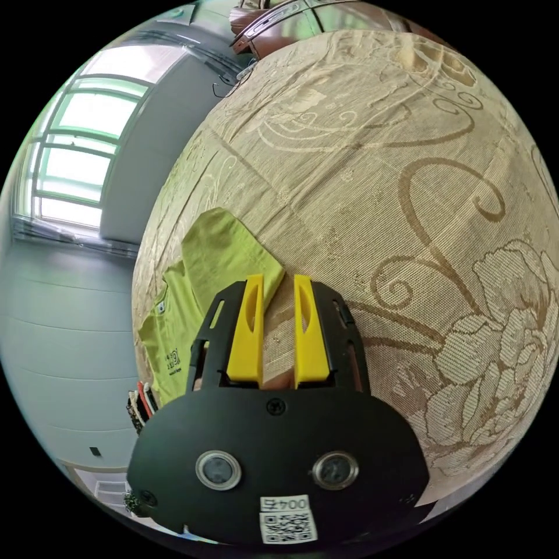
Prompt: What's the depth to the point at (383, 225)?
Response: 5.2 in.

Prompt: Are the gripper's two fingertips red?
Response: No, the gripper's fingertips are yellow.

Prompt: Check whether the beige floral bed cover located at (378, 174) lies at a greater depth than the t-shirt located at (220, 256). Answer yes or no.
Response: No.

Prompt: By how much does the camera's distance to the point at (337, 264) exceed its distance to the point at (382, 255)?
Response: 1.0 in.

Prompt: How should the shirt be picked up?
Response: Pinch a fold of the fabric gently and lift it slowly so it doesn't snag or drag the cover.

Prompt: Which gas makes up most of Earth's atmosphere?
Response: Nitrogen

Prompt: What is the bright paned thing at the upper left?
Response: It is a window.

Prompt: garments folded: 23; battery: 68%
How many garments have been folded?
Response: 23 garments

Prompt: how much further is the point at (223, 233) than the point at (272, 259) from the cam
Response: 2.5 in.

